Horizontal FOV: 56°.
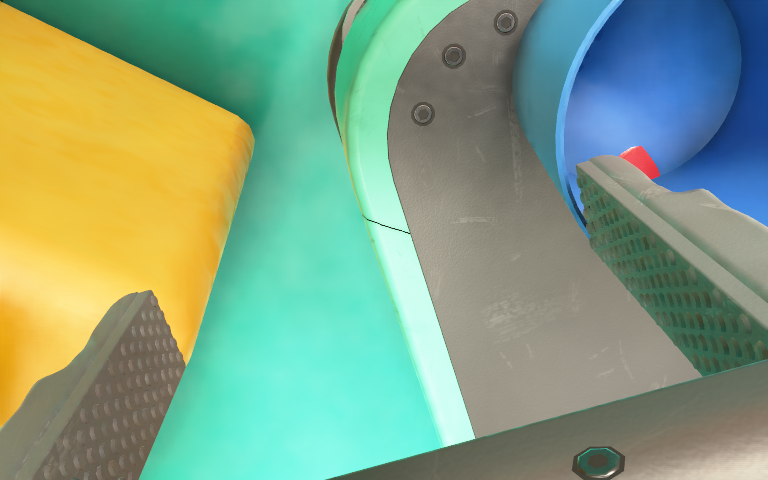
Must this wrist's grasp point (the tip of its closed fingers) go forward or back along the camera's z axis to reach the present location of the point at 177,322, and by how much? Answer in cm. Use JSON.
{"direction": "forward", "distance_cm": 3.0}

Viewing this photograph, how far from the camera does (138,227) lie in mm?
246

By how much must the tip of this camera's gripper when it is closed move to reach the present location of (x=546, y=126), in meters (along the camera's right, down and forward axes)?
(0.045, -0.037, 0.002)

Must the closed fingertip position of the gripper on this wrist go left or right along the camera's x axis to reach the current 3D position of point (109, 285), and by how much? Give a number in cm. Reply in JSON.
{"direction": "left", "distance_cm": 7.6}

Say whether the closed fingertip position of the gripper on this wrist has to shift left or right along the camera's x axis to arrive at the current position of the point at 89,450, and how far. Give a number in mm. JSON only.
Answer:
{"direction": "left", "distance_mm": 52}

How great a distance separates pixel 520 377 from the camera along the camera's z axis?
0.298 meters

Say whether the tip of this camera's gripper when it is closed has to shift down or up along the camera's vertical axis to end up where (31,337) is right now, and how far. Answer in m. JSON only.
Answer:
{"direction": "down", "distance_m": 0.020}

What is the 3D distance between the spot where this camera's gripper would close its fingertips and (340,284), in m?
0.368

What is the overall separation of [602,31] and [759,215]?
0.262 feet

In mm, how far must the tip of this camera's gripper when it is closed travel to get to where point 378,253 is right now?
91

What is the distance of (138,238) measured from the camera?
238mm

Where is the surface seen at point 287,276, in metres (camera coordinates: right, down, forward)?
(-0.073, 0.027, 0.545)

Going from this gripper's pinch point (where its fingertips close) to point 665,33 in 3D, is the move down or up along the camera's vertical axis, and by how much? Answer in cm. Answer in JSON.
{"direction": "up", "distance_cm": 7.8}

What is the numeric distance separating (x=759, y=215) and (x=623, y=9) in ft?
0.269

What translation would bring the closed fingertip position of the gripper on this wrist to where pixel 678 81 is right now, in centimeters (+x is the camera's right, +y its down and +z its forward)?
(10.5, -6.2, 6.6)

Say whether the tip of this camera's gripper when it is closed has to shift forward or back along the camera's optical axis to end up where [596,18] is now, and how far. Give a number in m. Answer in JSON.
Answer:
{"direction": "back", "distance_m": 0.018}

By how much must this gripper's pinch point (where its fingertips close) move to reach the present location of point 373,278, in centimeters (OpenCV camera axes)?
(-0.5, 2.2, 36.7)

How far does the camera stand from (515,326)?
0.290 metres

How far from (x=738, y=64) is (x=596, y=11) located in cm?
10.7

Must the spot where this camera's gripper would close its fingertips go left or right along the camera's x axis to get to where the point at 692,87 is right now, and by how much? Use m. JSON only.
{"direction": "right", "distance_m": 0.110}
